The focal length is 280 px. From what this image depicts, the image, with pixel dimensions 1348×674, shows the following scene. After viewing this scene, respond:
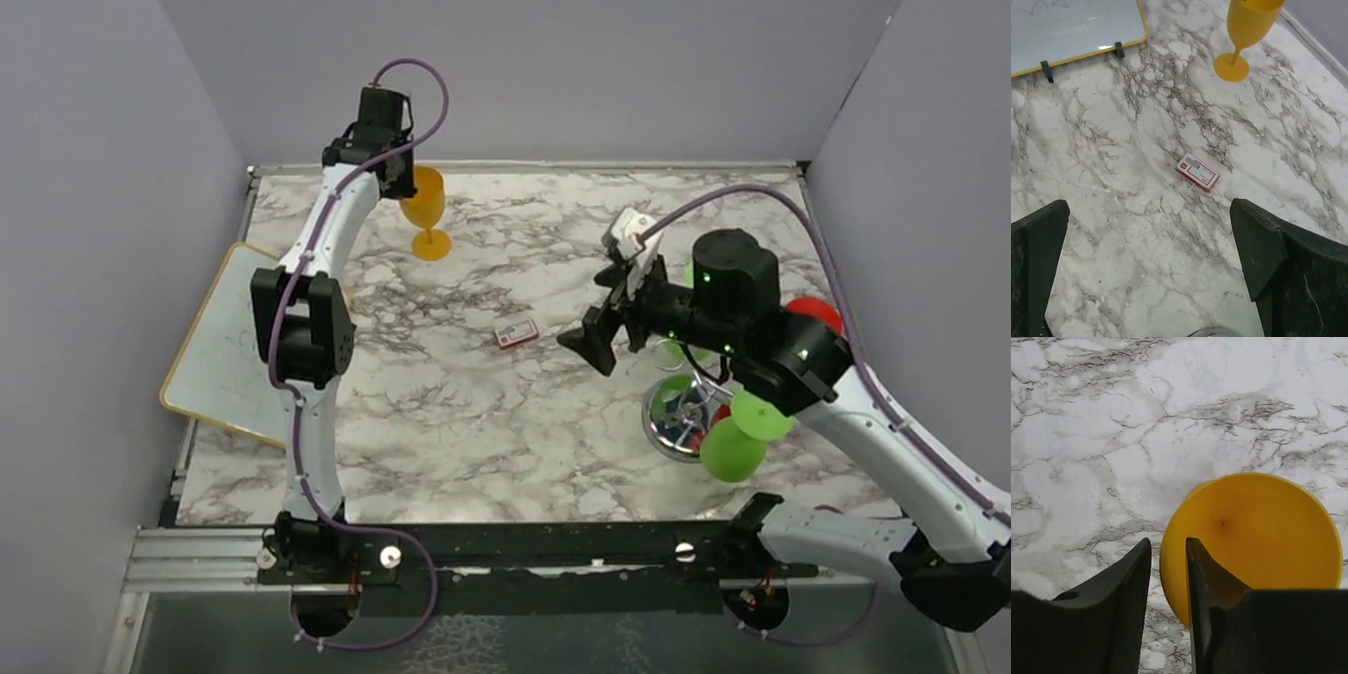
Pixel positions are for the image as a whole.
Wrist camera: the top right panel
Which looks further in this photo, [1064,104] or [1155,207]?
[1064,104]

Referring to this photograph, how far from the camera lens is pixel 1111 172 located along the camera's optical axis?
1.567 ft

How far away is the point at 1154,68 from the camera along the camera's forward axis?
0.567m

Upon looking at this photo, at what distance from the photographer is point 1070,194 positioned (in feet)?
1.498

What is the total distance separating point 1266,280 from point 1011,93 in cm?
57.6

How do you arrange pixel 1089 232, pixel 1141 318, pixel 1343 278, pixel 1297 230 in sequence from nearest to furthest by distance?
pixel 1343 278 → pixel 1297 230 → pixel 1141 318 → pixel 1089 232

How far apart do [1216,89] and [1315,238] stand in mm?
507

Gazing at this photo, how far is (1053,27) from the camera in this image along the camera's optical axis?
0.503m

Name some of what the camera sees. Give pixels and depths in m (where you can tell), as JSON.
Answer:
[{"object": "yellow-framed whiteboard", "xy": [1056, 28], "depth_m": 0.505}, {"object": "orange wine glass", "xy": [1248, 28]}, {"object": "small red-and-white card", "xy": [1198, 172], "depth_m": 0.479}]

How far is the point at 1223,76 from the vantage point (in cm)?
57.6

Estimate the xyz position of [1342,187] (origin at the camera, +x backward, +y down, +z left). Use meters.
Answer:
(-0.514, 0.035, -0.294)

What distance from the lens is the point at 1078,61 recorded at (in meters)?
0.554

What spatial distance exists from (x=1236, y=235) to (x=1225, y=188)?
35.2 cm

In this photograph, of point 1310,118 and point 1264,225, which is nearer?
point 1264,225

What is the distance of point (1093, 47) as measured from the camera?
53.1 cm

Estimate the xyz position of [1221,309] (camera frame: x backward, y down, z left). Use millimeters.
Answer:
(-419, 214, -63)

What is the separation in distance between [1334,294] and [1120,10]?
0.600 m

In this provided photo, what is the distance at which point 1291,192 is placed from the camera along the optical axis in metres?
0.500
